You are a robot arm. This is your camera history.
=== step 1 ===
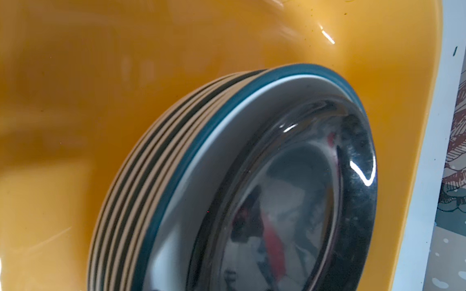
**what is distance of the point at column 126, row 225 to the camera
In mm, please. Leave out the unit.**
92

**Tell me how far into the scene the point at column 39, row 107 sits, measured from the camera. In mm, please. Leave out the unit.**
105

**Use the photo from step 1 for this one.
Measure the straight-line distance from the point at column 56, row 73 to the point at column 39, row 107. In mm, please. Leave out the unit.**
14

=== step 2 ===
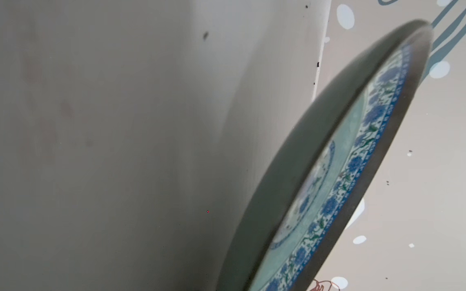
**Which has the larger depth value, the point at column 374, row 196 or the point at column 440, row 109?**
point at column 374, row 196

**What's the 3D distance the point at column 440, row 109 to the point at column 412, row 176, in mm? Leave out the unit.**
62

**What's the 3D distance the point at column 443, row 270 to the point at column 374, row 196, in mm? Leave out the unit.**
97

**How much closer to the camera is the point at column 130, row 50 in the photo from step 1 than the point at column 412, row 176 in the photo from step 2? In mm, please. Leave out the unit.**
144

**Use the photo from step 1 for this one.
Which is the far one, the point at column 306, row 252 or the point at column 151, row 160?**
point at column 306, row 252

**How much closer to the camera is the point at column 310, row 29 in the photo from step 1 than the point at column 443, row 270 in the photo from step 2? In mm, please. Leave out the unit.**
93

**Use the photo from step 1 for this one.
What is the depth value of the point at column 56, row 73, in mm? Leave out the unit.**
107

